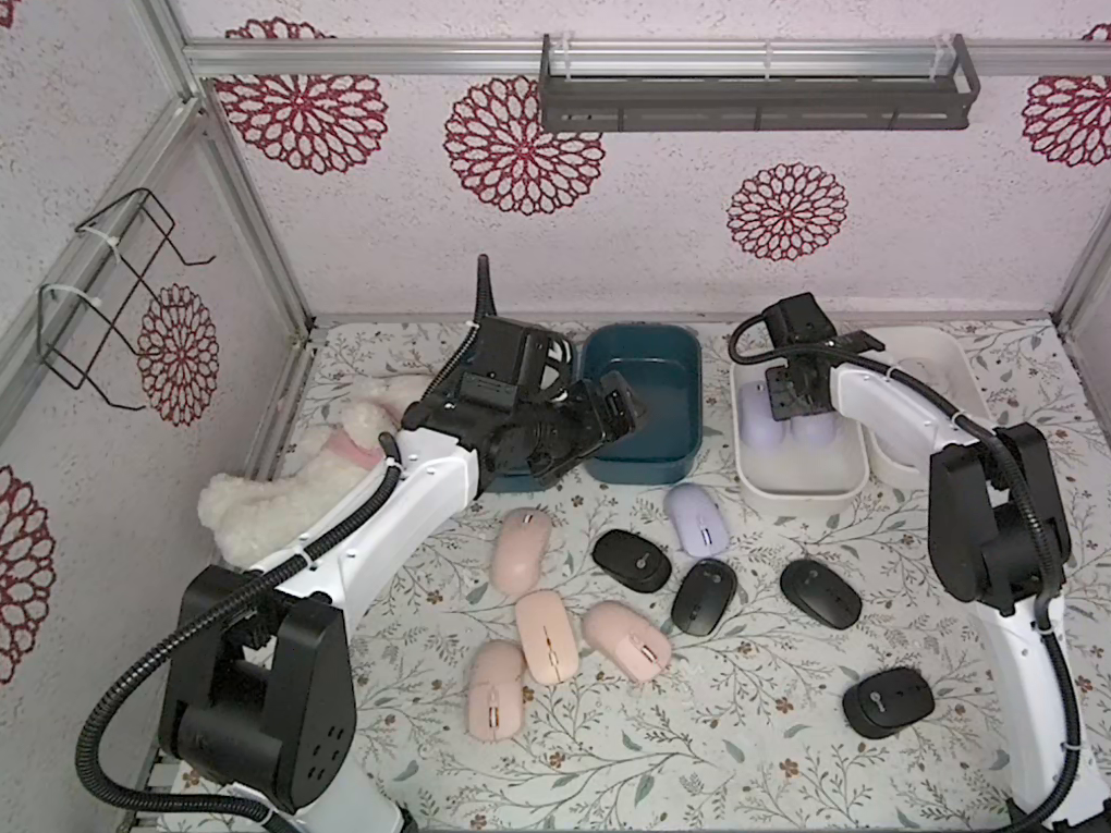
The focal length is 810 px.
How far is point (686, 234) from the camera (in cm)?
117.7
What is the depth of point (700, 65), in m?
0.940
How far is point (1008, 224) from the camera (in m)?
1.160
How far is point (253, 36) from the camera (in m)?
0.942
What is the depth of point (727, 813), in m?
0.803
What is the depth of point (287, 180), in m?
1.089
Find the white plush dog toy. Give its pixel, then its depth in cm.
(224, 502), 95.3 cm
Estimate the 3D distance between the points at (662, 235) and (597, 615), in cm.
55.0
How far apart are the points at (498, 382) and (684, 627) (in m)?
0.398
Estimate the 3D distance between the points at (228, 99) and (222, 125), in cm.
3.3
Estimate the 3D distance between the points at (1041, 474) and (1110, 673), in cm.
40.4
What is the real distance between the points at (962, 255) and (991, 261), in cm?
5.2
